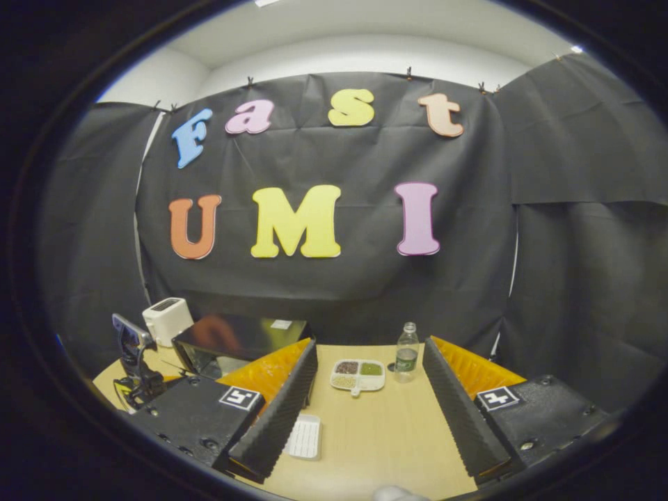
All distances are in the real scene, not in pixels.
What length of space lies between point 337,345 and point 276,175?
79.7cm

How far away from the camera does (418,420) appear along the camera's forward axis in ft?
1.155

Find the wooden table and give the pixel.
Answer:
(374, 431)

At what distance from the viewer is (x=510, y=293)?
2.341 feet

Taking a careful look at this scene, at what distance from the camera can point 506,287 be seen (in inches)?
28.56

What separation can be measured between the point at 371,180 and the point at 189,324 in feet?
3.357

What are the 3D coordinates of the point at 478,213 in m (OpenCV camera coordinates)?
(0.554, -0.168, 0.725)

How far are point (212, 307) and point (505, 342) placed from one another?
1.319 m

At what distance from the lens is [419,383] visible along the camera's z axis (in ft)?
1.666

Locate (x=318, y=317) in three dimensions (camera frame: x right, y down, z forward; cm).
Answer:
(-6.6, 29.0, 82.3)

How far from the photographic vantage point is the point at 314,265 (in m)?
0.814

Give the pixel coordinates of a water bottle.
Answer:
(406, 353)

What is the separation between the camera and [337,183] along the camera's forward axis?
78.7 cm

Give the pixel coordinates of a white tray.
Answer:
[304,436]

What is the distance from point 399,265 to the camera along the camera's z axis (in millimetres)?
775

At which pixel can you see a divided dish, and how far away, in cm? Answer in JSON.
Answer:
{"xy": [357, 374], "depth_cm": 57.8}

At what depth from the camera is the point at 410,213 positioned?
754 millimetres

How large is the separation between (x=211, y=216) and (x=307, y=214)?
42.3 centimetres

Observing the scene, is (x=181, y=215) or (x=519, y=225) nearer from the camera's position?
(x=519, y=225)
